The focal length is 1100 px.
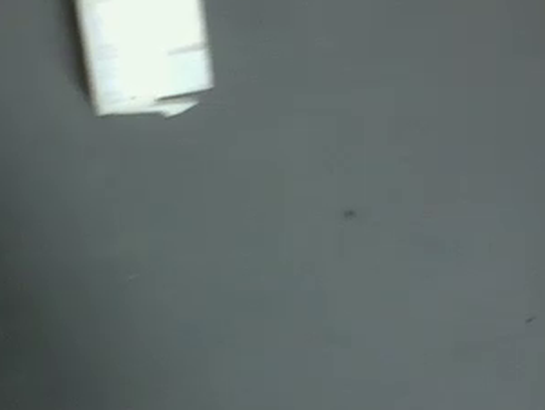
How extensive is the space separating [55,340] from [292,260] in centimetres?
5.7

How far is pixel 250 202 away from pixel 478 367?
0.251 feet

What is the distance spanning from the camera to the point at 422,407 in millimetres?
278

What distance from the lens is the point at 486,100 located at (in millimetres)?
259

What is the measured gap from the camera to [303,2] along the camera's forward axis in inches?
9.48

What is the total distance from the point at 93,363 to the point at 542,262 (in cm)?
11.3

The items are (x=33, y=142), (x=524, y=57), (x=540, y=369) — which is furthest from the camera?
(x=540, y=369)

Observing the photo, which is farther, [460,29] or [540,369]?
[540,369]

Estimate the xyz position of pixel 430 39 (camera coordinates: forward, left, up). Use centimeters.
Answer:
(25.1, -3.6, 3.7)

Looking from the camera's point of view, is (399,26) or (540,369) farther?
(540,369)

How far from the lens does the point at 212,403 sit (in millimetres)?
261

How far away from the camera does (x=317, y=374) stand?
0.876ft

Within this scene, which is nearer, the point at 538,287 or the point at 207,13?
the point at 207,13

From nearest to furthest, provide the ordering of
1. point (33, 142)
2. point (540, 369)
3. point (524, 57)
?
point (33, 142)
point (524, 57)
point (540, 369)

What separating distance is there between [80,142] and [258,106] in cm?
4.0

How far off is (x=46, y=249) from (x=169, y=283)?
1.15 inches

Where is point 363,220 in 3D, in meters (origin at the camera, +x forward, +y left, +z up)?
(0.259, -0.021, -0.004)

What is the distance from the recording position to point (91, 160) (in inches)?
9.33

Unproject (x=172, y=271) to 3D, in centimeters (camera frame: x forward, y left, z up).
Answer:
(24.9, 2.3, -1.5)

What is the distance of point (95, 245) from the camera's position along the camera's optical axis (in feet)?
0.795

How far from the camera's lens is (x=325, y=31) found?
0.800 ft

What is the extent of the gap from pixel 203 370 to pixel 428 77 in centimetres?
8.6

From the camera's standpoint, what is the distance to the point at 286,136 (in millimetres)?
248
